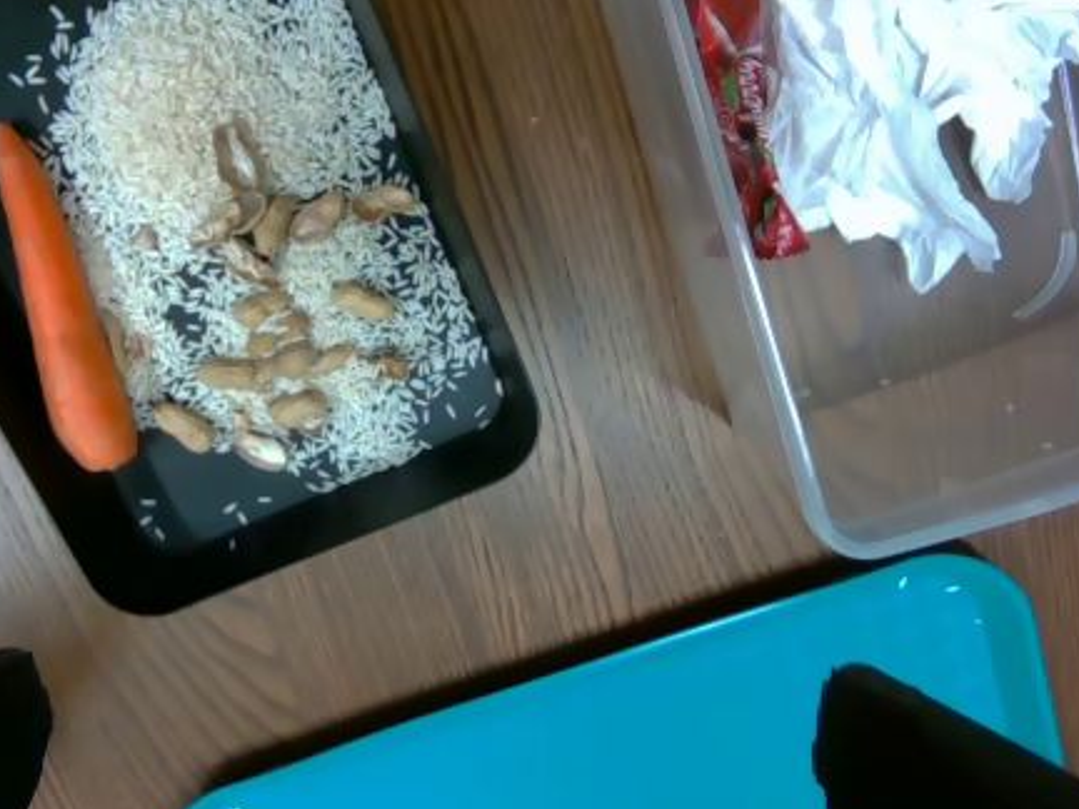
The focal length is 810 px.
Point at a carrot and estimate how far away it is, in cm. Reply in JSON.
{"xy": [86, 398], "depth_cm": 30.9}
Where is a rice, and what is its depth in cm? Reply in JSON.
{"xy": [218, 43], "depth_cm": 29.6}
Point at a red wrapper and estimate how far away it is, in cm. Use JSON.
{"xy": [735, 36], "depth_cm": 27.2}
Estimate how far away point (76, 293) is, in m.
0.306
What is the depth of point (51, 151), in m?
0.304
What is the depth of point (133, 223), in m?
0.311
